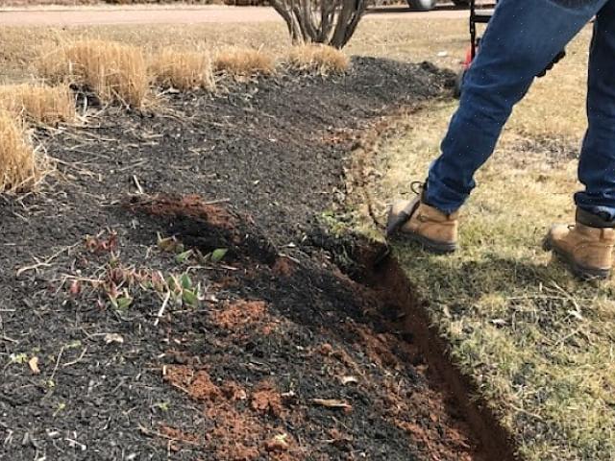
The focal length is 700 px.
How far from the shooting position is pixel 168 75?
4481 millimetres

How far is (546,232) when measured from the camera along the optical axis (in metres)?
3.20

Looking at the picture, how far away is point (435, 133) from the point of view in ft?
15.7

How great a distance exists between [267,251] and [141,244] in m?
0.53

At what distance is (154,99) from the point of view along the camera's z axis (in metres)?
4.05

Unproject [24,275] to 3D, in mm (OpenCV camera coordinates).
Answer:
(-874, 138, 2180)

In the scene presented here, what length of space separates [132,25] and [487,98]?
871 cm

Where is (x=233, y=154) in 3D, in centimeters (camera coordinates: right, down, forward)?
(-39, -40, 370)

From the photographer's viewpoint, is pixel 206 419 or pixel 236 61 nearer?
pixel 206 419

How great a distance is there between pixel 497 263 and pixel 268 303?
1.05m

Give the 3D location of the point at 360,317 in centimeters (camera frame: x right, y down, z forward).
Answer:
(20, 32, 261)

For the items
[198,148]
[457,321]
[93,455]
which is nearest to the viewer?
[93,455]

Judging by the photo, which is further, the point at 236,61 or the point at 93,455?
the point at 236,61

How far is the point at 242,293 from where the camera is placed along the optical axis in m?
2.42

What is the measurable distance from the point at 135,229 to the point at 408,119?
3.03m

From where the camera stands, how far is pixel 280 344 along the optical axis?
2.20 m

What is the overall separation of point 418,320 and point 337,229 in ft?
2.36

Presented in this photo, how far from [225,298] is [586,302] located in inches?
54.0

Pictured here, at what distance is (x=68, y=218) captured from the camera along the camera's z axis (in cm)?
257

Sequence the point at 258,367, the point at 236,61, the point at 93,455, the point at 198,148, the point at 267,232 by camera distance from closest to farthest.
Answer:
the point at 93,455 → the point at 258,367 → the point at 267,232 → the point at 198,148 → the point at 236,61

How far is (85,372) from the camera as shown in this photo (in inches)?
73.5

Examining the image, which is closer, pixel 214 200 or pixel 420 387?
pixel 420 387

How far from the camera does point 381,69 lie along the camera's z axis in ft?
21.1
